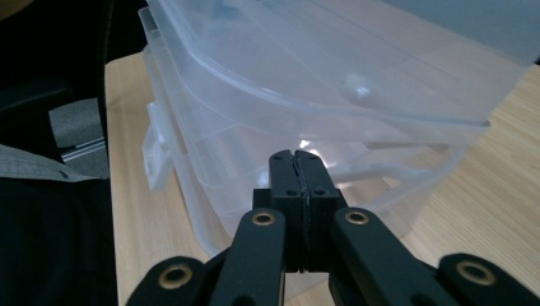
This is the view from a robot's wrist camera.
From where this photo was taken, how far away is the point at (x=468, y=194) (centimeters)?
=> Its depth is about 27.0 cm.
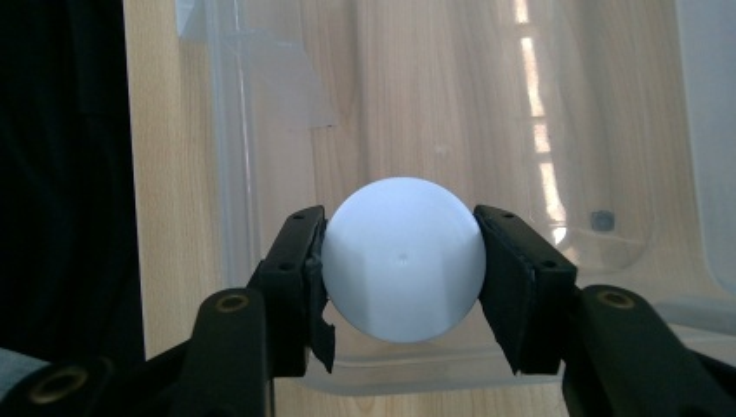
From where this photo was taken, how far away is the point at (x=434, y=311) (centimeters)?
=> Its depth is about 8.6 cm.
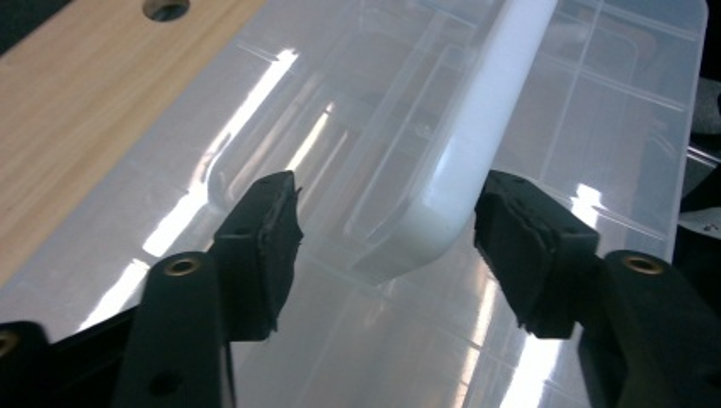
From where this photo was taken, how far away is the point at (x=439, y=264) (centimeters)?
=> Its depth is about 30.2 cm.
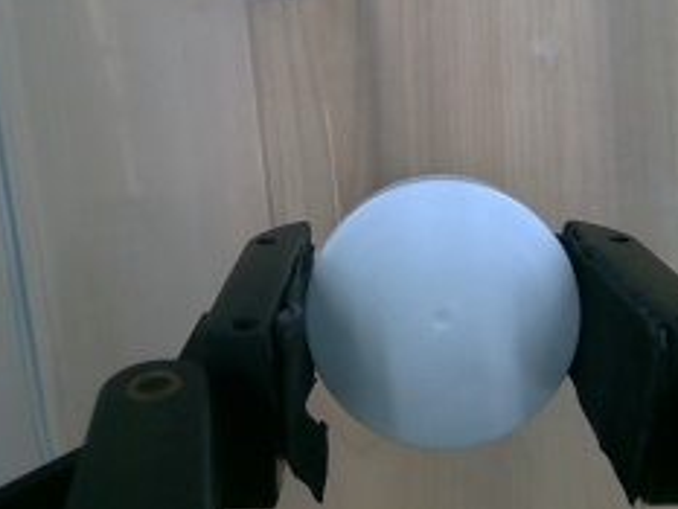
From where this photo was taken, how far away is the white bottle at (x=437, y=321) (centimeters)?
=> Its depth is about 8.5 cm.
